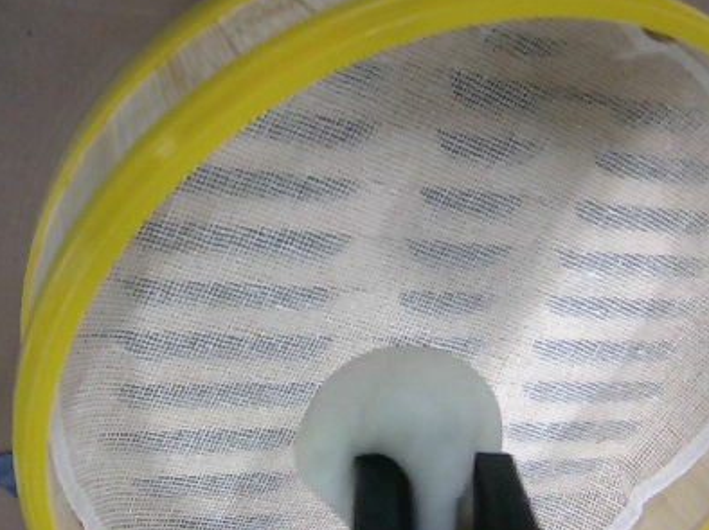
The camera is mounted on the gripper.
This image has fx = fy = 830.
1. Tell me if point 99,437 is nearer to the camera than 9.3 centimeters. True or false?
false
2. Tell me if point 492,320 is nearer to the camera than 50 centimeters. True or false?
true
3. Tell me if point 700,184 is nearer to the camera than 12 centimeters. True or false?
false
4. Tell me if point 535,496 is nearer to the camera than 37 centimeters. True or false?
true
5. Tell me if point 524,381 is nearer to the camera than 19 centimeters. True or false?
false
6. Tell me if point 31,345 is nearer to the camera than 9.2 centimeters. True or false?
false
